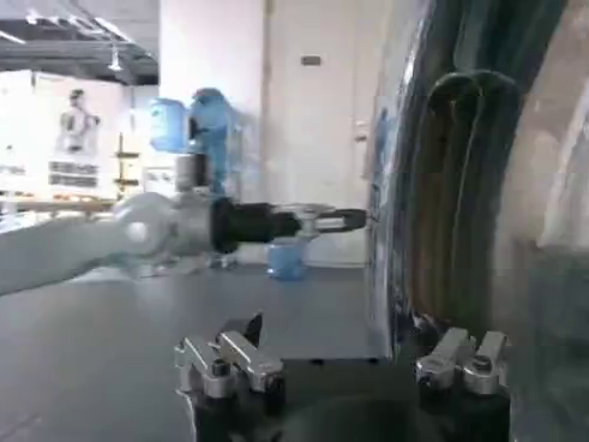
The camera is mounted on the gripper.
distance from camera to the spot at pixel column 322, row 83? Around 6.5 feet.
Compute the depth of the spot at pixel column 355, row 70 in camera coordinates. Somewhere near 6.4 feet.
In this picture, how far from the camera is the spot at pixel column 310, row 153? The depth is 6.7 feet.
In this image, is the spot at pixel column 313, row 42 over 3 feet away from the camera? Yes.
Distance from the spot at pixel column 348, row 40 to the spot at pixel column 313, row 42? Best guess: 0.6 feet.
Could you estimate how far the spot at pixel column 359, row 87 is from the camera? Looks like 6.4 feet.
how far is it the spot at pixel column 224, row 87 to the spot at pixel column 322, row 83 1.7 feet
